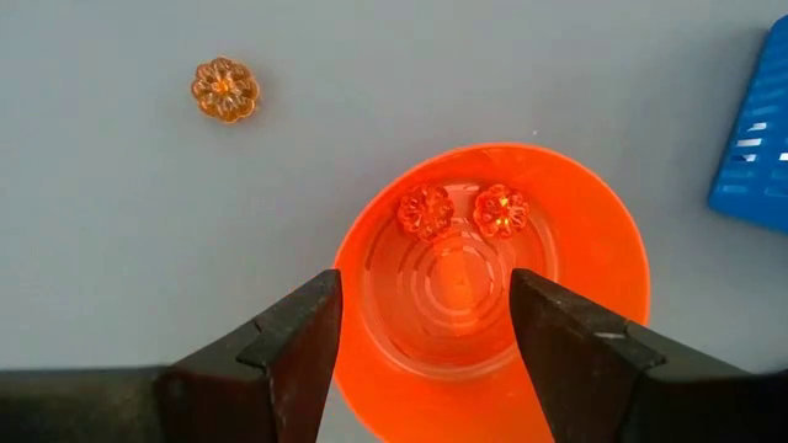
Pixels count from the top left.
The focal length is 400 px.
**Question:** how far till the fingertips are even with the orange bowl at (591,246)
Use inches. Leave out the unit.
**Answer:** 1.9

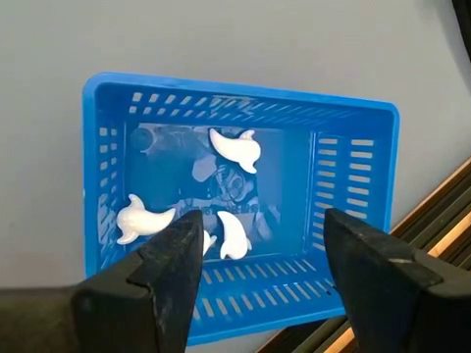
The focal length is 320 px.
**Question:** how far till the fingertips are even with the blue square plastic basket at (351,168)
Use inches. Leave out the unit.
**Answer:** 3.4

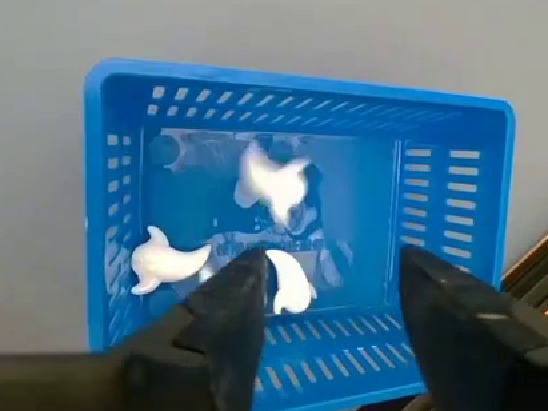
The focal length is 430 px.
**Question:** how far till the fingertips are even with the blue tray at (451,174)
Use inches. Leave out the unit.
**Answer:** 3.5

